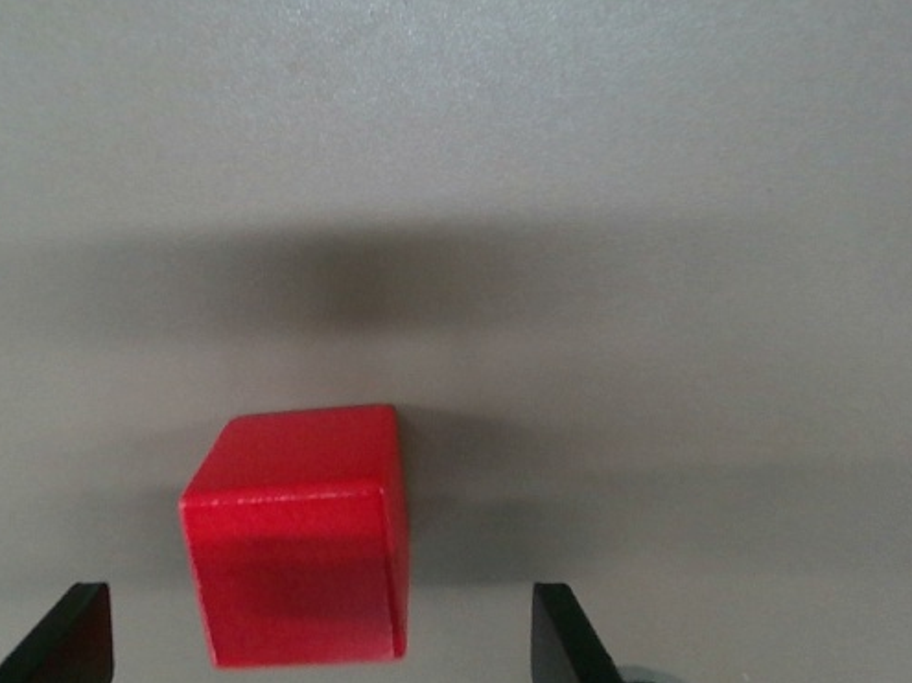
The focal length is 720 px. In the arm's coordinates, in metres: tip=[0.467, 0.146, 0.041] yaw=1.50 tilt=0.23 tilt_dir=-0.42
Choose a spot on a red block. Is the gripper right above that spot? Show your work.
Red block: at (297, 538)
Where the gripper would land: (324, 596)
Gap right in the image ≈ -0.006 m
Gap up in the image ≈ 0.015 m
Image right, in the arm's axes = (cos(yaw), sin(yaw)) = (cos(1.50), sin(1.50)) = (0.071, 0.997)
Image up, in the arm's axes = (-sin(yaw), cos(yaw)) = (-0.997, 0.071)
Move = gap right * image right + gap up * image up = -0.006 * (0.071, 0.997) + 0.015 * (-0.997, 0.071) = (-0.015, -0.005) m
New position = tip + move = (0.467, 0.146) + (-0.015, -0.005) = (0.452, 0.141) m
Length of the move = sqrt((-0.015)^2 + (-0.005)^2) = 0.016 m
Lined up (within 0.02 m)? 0.016 < 0.02, so yes
